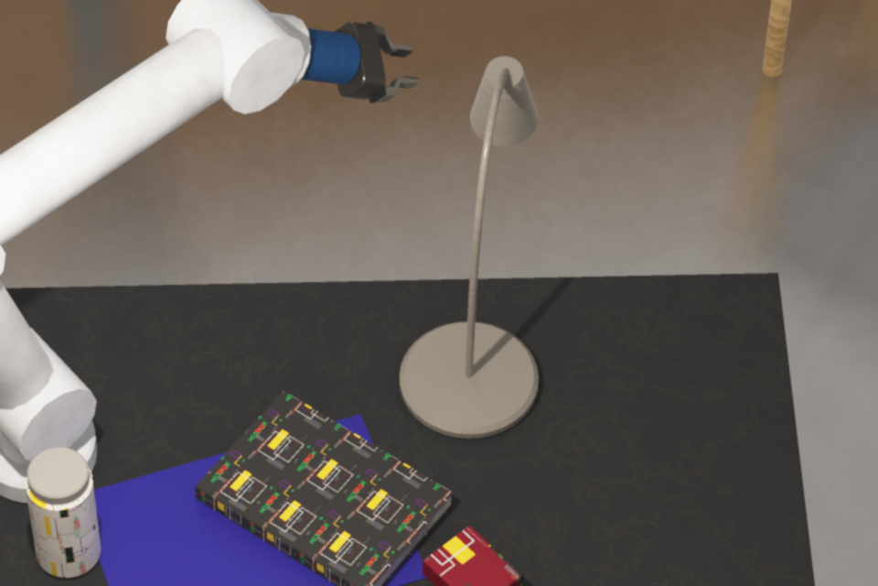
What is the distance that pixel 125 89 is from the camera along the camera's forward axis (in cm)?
347.9

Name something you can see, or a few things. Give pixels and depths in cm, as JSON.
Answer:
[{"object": "jar", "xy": [63, 512], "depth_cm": 354.0}]

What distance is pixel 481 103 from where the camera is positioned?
12.121ft

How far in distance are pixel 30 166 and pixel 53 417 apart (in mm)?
332

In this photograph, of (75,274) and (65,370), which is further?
(75,274)

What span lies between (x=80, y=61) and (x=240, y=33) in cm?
147.0

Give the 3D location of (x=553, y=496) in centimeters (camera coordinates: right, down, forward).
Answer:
(12.4, 21.9, 371.6)

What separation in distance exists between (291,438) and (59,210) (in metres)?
1.17

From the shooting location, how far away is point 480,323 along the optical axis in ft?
12.58

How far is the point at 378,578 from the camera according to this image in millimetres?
3622

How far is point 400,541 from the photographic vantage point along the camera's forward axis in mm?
3650

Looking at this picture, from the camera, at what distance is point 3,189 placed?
3.37 metres

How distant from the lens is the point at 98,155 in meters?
3.44

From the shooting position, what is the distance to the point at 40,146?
11.203 feet

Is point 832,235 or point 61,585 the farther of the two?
point 832,235

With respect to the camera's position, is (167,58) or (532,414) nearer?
(167,58)

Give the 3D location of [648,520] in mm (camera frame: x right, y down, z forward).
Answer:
(225, 244, 3699)

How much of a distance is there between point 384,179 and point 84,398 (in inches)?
50.59
